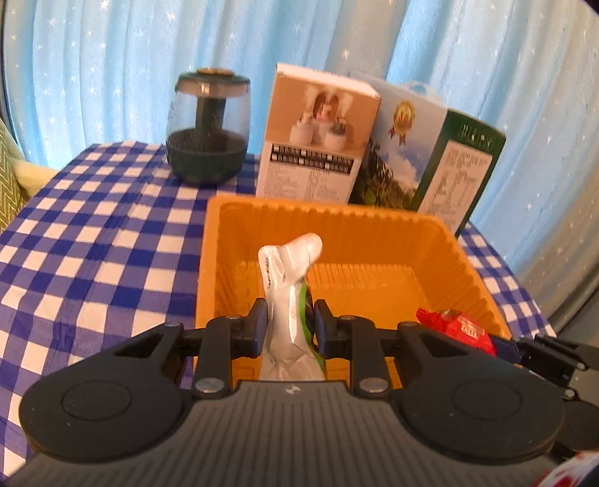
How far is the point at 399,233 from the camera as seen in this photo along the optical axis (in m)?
0.303

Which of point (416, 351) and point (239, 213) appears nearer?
point (416, 351)

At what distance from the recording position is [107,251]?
0.258m

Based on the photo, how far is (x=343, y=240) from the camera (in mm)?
296

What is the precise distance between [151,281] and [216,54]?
536 millimetres

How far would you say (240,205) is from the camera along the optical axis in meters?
0.256

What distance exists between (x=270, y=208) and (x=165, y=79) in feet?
1.870

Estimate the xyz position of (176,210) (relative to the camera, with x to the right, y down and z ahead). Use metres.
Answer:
(-0.150, -0.034, 0.340)

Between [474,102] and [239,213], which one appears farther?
[474,102]

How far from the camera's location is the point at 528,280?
852 mm

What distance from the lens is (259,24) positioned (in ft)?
1.581

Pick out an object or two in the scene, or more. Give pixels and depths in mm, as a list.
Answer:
- dark lid (212, 78): 318 mm
- gold ribbon badge (403, 120): 316 mm

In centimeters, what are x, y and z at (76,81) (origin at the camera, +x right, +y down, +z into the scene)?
(-67.2, -48.4, 56.7)

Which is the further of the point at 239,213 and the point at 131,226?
the point at 131,226

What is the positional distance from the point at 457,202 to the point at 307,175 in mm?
210

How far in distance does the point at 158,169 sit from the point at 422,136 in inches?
15.30

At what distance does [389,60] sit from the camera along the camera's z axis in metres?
0.456

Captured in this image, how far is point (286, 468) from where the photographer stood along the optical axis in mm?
37
